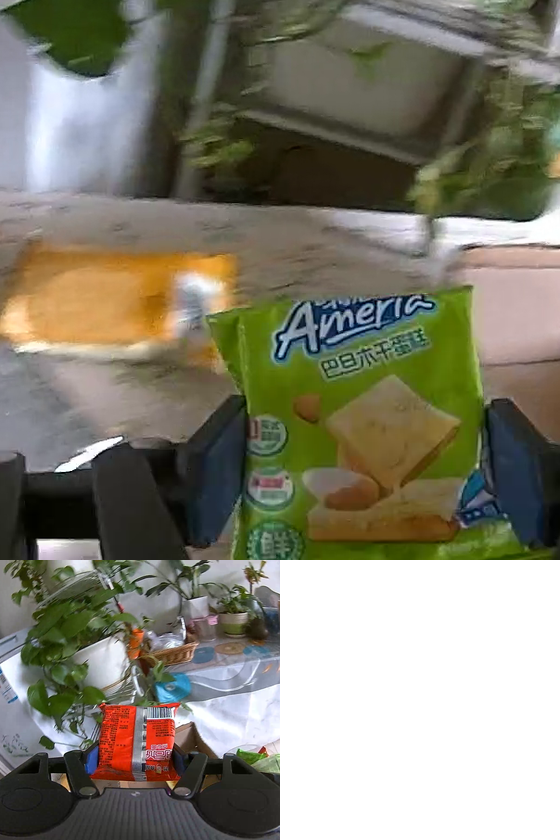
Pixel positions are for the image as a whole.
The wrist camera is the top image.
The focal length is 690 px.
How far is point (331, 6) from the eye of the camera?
0.352m

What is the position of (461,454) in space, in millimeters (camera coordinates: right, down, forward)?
(35, 35, 129)

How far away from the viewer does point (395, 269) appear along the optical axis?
17.49 inches

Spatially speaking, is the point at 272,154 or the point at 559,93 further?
the point at 272,154

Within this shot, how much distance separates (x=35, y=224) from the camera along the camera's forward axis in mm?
405

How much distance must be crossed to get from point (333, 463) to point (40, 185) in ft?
1.152

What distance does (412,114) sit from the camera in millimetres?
661

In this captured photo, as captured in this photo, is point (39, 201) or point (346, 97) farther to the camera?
point (346, 97)

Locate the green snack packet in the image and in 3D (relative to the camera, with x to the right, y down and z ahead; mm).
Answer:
(362, 452), at (16, 34, 131)

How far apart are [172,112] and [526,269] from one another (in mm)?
454

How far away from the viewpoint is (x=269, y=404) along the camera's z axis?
0.137 m

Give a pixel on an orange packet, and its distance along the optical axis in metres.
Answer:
(112,301), 0.312 metres

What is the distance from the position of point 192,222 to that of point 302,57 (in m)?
0.286

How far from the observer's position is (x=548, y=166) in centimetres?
46.2

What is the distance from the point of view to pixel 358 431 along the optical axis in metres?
0.133

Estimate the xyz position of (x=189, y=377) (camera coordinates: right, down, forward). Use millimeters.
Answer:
(-45, 48, 338)

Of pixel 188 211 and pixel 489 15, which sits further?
pixel 188 211

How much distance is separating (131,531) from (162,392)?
0.829ft

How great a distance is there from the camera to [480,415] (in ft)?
0.430
